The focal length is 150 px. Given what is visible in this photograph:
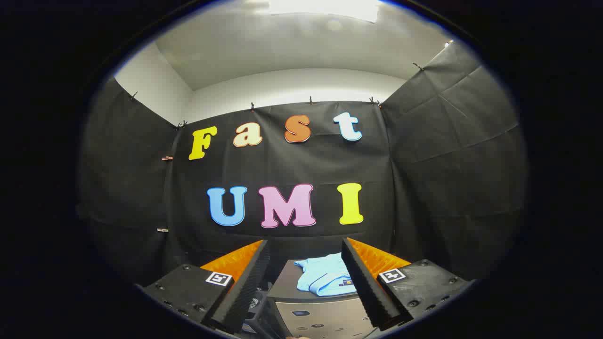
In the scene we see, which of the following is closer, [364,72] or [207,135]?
[207,135]

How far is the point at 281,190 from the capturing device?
988 millimetres

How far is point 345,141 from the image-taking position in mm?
1087

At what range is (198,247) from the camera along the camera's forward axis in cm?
83.1

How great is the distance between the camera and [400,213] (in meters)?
0.879

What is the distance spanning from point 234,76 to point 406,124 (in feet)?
9.774

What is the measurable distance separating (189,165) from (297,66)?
8.988ft

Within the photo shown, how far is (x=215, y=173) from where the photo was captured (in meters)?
1.010

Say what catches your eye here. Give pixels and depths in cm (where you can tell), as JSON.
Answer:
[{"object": "washer", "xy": [316, 311]}, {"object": "clothes", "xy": [327, 278], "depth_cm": 33.2}, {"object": "white ceiling", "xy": [292, 52]}, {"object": "black cloth wall", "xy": [292, 165], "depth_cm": 104.0}]

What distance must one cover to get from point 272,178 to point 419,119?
1.088 metres

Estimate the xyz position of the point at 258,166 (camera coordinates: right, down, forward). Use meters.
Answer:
(-0.324, -0.070, 1.033)

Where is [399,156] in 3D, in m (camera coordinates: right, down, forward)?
(0.674, -0.158, 0.956)

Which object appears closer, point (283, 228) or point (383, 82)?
point (283, 228)

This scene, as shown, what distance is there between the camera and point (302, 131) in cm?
111.9

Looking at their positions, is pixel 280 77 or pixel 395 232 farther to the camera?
pixel 280 77

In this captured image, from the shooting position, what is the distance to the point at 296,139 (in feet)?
3.604

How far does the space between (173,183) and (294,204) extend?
1.075 m

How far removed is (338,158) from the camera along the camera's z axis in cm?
105.1
